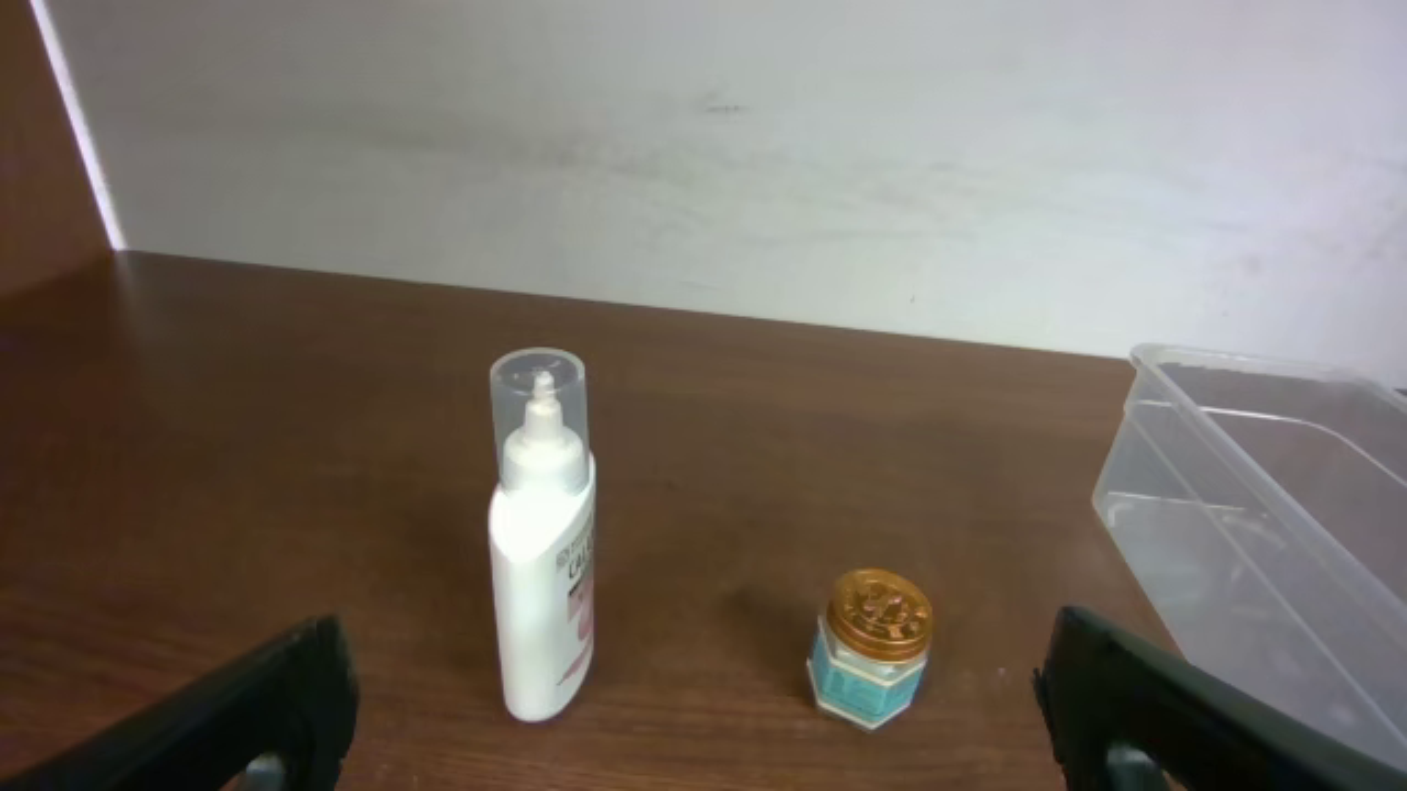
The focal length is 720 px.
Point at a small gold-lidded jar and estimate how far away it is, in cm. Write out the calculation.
Location: (867, 662)
Opposite edges: (842, 717), (899, 576)
Apparent size = sqrt((899 - 842)**2 + (717 - 576)**2) = 152 px
Real size ~ 6.0 cm
Depth = focal length * real size / apparent size = 720 * 6.0 / 152 = 28.4 cm
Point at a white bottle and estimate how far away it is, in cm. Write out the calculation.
Location: (544, 495)
Opposite edges: (491, 534), (592, 535)
Apparent size = sqrt((592 - 491)**2 + (535 - 534)**2) = 101 px
Real size ~ 3.4 cm
Depth = focal length * real size / apparent size = 720 * 3.4 / 101 = 24.2 cm
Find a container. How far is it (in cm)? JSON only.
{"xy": [1254, 482], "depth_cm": 29.5}
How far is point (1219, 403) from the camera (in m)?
0.394
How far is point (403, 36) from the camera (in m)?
0.548
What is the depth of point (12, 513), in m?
0.343
